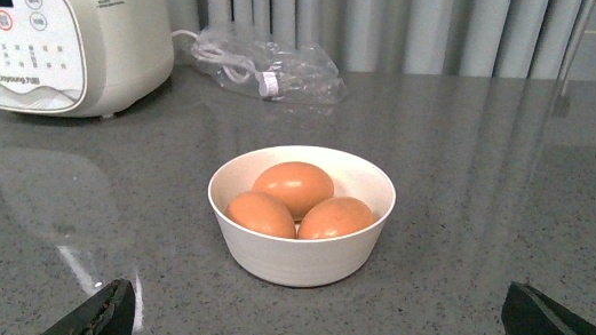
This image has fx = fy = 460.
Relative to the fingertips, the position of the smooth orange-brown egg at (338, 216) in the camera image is higher.
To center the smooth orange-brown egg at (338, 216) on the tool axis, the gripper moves 2.9 cm to the right and 7.6 cm down.
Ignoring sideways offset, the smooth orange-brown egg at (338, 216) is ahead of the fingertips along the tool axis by 14.9 cm.
